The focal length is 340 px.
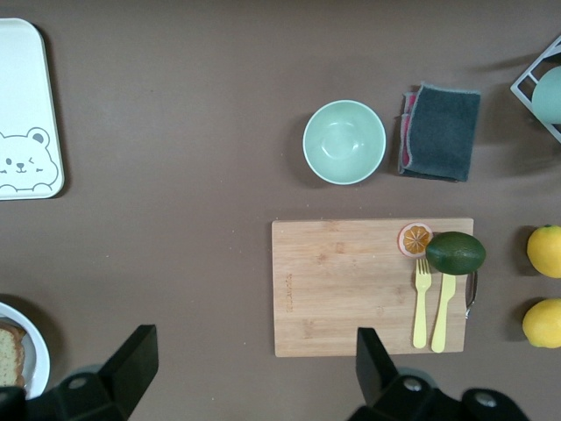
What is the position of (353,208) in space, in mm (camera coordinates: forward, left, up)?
(555, -116, 6)

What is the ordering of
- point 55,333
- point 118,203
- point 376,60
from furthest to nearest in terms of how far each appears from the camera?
point 55,333, point 118,203, point 376,60

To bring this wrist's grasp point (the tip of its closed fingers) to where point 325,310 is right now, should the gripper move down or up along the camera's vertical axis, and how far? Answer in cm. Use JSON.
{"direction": "down", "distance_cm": 10.5}

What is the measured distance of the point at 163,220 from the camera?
55.7 centimetres

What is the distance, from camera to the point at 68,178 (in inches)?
21.46

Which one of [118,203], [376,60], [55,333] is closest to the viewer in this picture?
[376,60]

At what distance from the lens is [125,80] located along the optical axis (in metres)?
0.521

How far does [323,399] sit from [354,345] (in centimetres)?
12.6

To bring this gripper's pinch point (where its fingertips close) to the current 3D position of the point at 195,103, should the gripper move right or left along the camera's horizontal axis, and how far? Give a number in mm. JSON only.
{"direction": "left", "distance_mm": 125}

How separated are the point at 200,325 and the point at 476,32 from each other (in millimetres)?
649

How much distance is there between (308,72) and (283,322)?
0.407m

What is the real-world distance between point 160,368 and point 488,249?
0.606 meters

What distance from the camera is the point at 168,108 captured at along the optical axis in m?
0.528

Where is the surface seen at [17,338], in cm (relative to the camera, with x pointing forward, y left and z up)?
(55.1, 43.5, -20.7)

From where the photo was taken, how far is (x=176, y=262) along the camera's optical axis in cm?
56.9

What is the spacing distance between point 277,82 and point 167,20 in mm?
189

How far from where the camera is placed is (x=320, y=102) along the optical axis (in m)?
0.528

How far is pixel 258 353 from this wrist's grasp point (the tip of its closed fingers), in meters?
0.474

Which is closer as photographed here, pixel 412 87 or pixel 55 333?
pixel 412 87

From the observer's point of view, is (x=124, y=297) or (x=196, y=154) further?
(x=124, y=297)

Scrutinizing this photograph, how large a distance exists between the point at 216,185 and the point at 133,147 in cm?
14.3

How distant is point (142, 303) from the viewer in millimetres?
581

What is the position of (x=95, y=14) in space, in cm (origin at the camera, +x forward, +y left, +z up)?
(50.6, 28.1, 29.7)

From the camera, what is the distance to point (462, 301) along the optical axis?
0.569m

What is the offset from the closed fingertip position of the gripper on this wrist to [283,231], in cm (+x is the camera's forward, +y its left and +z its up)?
(38.3, -1.2, 2.9)

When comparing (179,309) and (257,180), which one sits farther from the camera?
(179,309)

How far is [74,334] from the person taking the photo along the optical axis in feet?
1.936
